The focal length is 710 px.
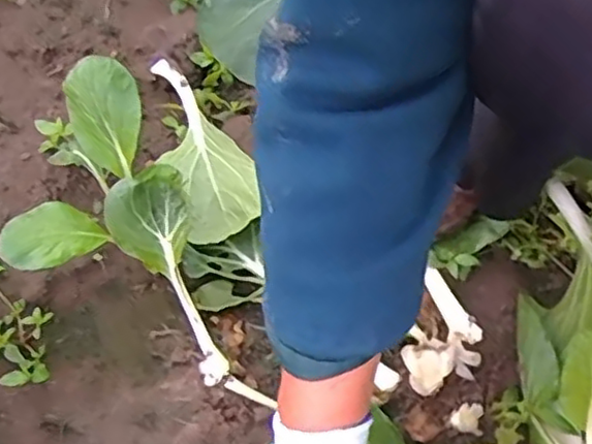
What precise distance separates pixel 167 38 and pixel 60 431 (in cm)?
34.6

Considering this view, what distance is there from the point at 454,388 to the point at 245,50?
33.5 cm

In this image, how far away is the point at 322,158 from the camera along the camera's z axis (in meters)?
0.312

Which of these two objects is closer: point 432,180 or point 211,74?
point 432,180

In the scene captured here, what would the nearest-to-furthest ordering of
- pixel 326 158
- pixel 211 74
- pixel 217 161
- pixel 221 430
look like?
1. pixel 326 158
2. pixel 221 430
3. pixel 217 161
4. pixel 211 74

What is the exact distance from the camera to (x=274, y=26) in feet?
1.005

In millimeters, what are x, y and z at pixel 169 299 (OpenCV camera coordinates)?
(-96, 59, 536)

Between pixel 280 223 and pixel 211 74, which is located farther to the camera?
pixel 211 74

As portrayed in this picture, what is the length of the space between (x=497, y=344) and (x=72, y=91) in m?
0.348

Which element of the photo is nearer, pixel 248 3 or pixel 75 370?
pixel 75 370

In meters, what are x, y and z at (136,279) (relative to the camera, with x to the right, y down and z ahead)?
(-0.122, 0.044, 0.539)

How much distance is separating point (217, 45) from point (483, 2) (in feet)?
1.368

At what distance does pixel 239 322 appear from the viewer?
0.524 m

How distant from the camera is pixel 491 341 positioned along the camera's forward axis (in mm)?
521

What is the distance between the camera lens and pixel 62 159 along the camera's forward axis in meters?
0.517

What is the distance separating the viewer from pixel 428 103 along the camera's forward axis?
1.023 feet

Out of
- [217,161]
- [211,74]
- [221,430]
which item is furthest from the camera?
[211,74]

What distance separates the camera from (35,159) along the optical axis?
22.03 inches

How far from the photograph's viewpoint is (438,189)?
33.5cm

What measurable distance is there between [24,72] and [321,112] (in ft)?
1.341

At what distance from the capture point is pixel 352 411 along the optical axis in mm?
354

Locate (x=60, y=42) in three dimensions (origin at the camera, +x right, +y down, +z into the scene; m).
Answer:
(-0.212, -0.161, 0.628)

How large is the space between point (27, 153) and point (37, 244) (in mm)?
151
